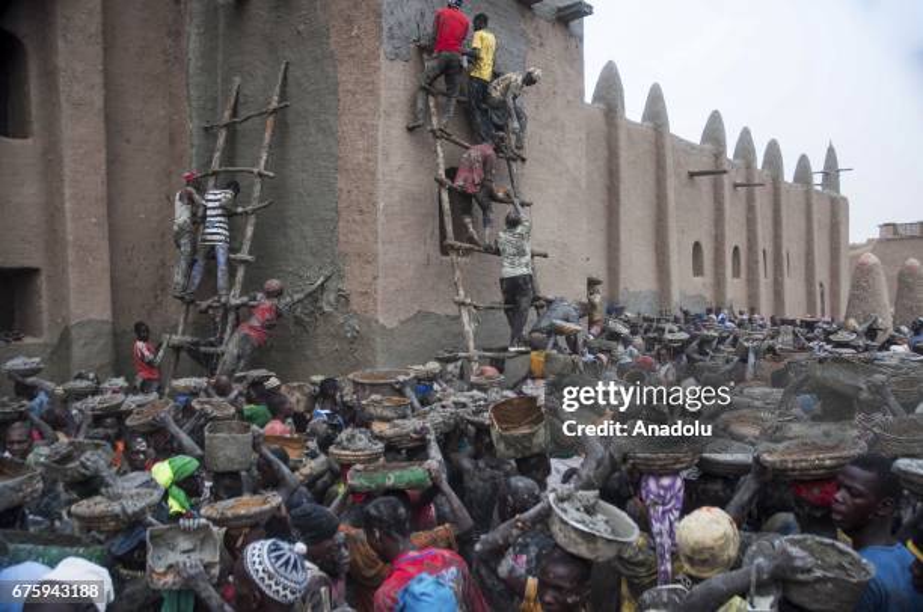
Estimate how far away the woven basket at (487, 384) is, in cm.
712.5
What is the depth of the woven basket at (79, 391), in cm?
734.8
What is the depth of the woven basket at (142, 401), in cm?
629.3
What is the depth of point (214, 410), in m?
5.770
